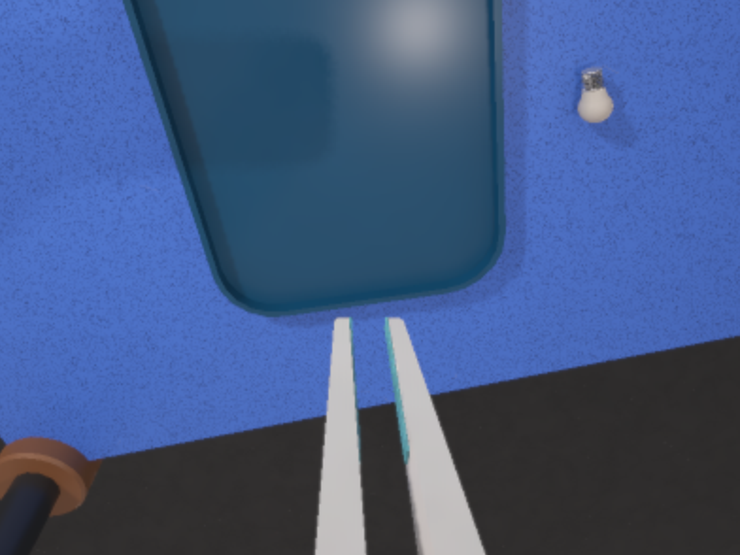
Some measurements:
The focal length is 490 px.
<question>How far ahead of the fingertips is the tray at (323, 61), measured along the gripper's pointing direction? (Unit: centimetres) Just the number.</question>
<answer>21.7</answer>
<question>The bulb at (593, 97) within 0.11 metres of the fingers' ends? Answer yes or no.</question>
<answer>no</answer>
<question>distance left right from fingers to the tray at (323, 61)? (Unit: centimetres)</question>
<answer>1.2 to the left</answer>
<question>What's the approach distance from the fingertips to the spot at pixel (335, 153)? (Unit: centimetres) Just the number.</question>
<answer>21.4</answer>
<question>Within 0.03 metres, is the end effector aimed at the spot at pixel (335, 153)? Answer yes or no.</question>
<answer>no</answer>
